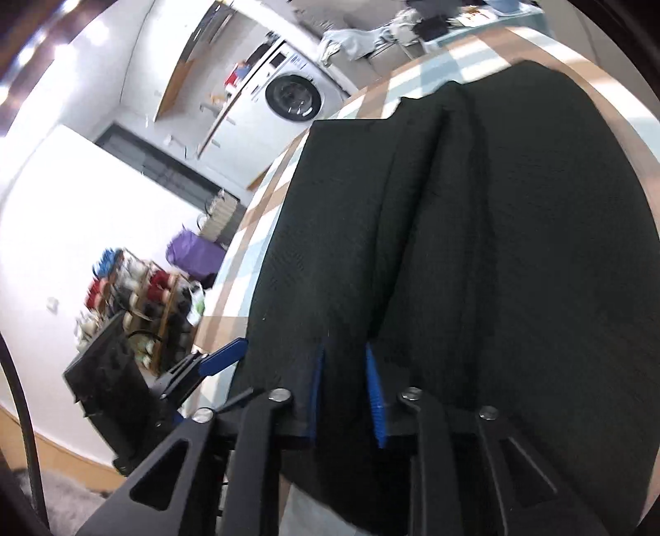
Input: Does the black garment at (495, 248) appear deeper in the image than the point at (177, 259)? Answer yes or no.
Output: No
Input: Tell which is farther away: the point at (193, 97) or the point at (451, 172). Tell me briefly.
Output: That would be the point at (193, 97).
Input: How far does the point at (515, 320) lie from the point of view of this shot? Tell me briefly.
Output: 0.093 m from the camera.
Input: I need to know: is the point at (235, 258) over 1 m from the camera? Answer yes or no.
Output: No
